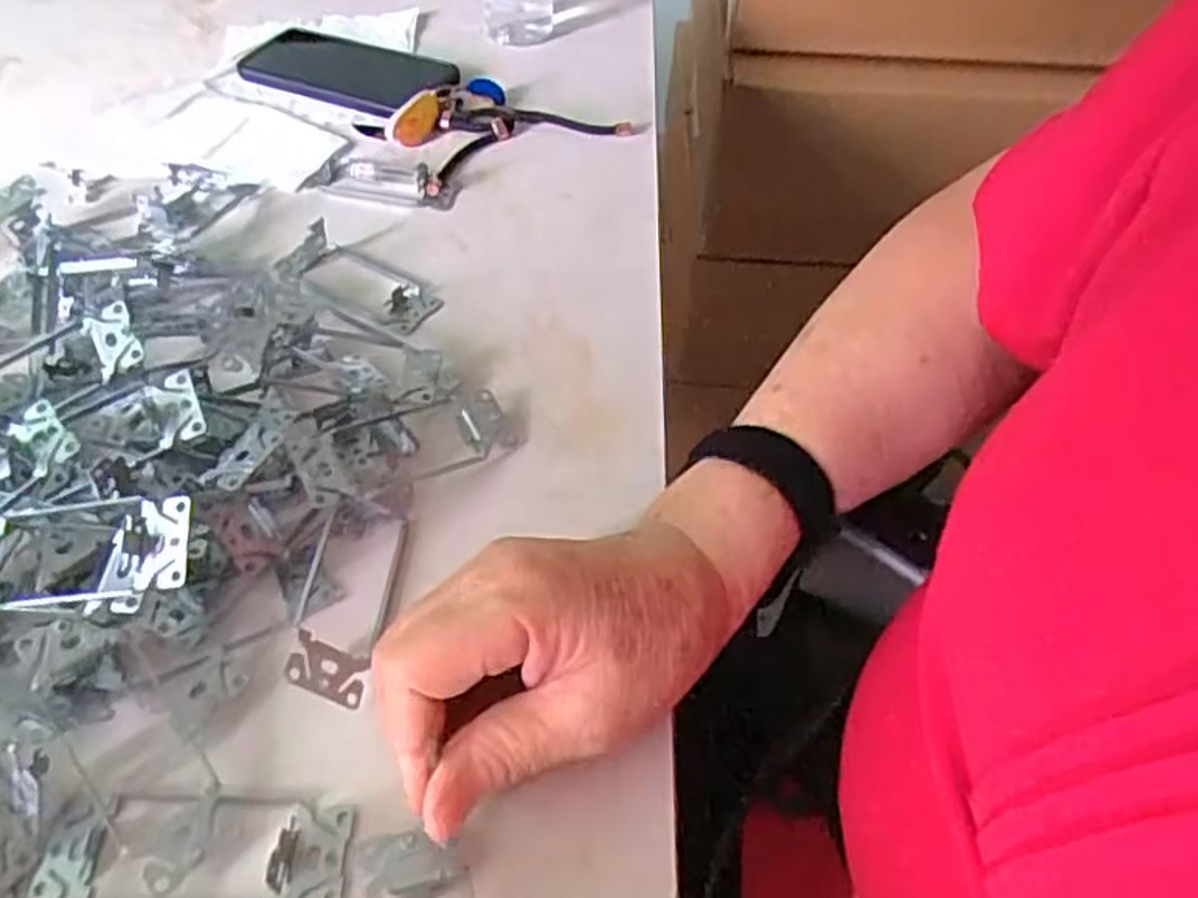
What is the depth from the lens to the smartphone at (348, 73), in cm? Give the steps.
Edge pixels: (256, 46), (445, 88)
True size across the view ≈ 15.1 cm
Size in the image = √((445 − 256)² + (88 − 46)²) = 194 px
Focal length ≈ 860 px
Depth = focal length × true size / size in the image = 860 × 15.1 / 194 = 66.9 cm
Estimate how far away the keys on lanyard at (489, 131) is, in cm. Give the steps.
Edge pixels: (354, 123), (643, 127)
True size across the view ≈ 20.6 cm
Size in the image = √((643 − 354)² + (127 − 123)²) = 289 px
Depth = focal length × true size / size in the image = 860 × 20.6 / 289 = 61.3 cm
